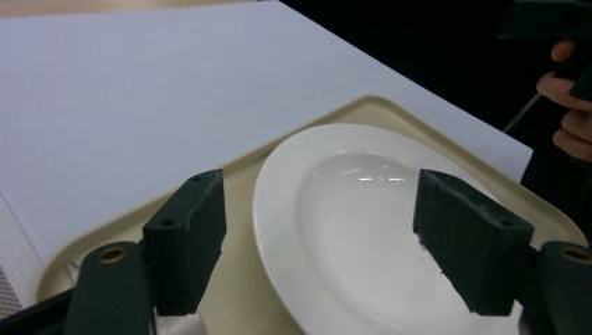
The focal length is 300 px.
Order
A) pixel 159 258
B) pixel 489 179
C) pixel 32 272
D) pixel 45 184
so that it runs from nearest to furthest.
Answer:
pixel 159 258, pixel 32 272, pixel 45 184, pixel 489 179

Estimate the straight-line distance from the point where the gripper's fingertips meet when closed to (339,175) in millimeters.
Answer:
150

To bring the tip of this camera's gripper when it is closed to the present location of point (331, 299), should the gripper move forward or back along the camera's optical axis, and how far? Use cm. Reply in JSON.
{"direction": "forward", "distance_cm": 5.2}

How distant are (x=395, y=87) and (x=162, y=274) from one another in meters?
0.453

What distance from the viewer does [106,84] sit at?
291 millimetres

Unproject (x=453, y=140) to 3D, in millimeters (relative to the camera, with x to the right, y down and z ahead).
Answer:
(202, -35, 389)

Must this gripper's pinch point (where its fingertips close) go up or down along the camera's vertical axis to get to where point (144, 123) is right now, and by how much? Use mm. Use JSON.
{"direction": "up", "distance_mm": 47}

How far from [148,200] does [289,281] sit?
0.401 ft

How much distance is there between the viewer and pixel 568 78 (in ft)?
0.703

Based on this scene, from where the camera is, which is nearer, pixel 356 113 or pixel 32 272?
pixel 32 272

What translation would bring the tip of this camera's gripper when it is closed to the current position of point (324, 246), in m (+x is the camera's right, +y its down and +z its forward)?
(0.011, 0.049, 0.103)

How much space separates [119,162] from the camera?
0.764 feet

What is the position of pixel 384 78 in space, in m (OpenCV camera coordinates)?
(0.136, -0.137, 0.467)

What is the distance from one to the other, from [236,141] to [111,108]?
4.54 inches

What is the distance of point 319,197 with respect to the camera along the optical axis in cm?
24.3

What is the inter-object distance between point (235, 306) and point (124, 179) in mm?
126

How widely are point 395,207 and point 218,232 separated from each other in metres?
0.200

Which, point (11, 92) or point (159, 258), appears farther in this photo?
point (11, 92)

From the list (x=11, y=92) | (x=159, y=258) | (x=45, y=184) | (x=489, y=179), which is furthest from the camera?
(x=489, y=179)

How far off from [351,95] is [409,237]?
222mm

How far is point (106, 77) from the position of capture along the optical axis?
298 mm

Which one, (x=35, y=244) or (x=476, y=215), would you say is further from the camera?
(x=35, y=244)

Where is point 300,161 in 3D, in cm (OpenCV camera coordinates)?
(0.4, -0.5, 23.6)

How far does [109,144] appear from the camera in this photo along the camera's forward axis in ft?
0.797

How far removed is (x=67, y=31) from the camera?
0.334m

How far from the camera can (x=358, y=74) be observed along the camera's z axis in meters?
0.453

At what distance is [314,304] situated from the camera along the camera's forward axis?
0.159m
